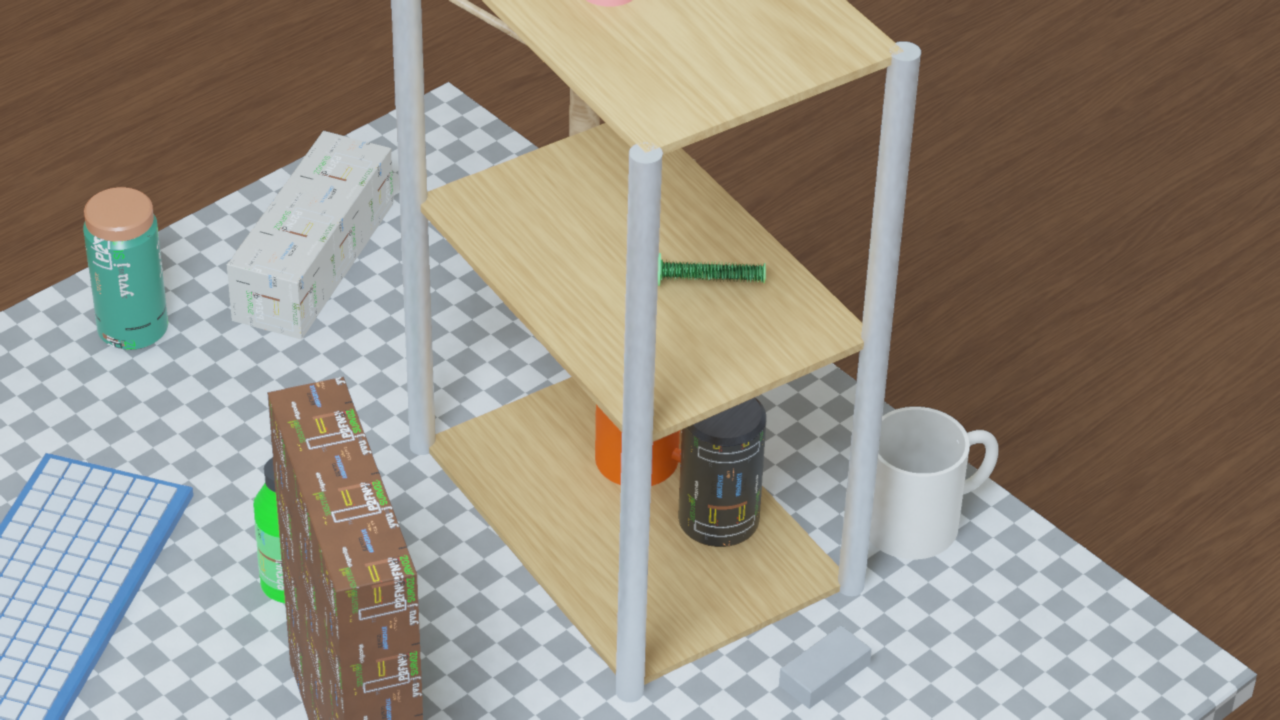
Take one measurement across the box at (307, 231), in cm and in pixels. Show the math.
Actual size ≈ 9.0 cm
Endpoints: (270, 206), (352, 262)
Size in the image = √((352 − 270)² + (262 − 206)²) = 99 px
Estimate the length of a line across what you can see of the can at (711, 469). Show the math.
Actual size ≈ 6.5 cm
Endpoints: (680, 468), (762, 473)
Size in the image = √((762 − 680)² + (473 − 468)²) = 82 px
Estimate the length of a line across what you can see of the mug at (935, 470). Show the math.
Actual size ≈ 11.6 cm
Endpoints: (927, 557), (942, 413)
Size in the image = √((942 − 927)² + (557 − 413)²) = 145 px
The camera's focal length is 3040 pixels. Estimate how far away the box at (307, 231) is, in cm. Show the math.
Depth = focal length × actual size / size in the image = 3040 × 9.0 / 99 = 276.4 cm
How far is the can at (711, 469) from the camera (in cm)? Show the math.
Depth = focal length × actual size / size in the image = 3040 × 6.5 / 82 = 241.0 cm
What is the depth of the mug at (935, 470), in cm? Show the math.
Depth = focal length × actual size / size in the image = 3040 × 11.6 / 145 = 243.2 cm
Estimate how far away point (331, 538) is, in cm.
204.6
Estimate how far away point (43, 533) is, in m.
2.420
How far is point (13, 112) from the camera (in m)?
3.845
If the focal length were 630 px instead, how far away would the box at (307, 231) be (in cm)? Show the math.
Depth = focal length × actual size / size in the image = 630 × 9.0 / 99 = 57.3 cm
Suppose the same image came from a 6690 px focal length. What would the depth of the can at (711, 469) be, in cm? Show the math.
Depth = focal length × actual size / size in the image = 6690 × 6.5 / 82 = 530.3 cm
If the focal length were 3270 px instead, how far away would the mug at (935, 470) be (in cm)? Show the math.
Depth = focal length × actual size / size in the image = 3270 × 11.6 / 145 = 261.6 cm
